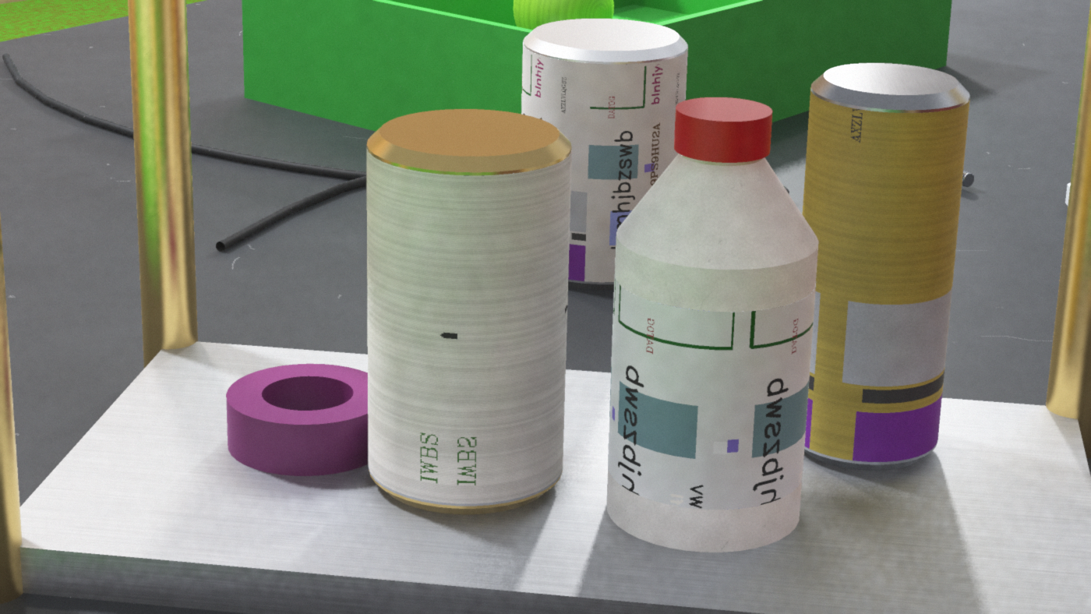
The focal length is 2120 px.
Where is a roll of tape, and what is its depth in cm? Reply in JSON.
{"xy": [299, 419], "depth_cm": 72.1}
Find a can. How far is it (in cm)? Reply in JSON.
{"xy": [605, 122], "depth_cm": 92.9}
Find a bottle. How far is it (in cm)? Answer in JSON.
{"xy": [711, 342], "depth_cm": 65.2}
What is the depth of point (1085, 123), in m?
0.755
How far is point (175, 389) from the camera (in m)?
0.793
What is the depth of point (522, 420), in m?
0.688
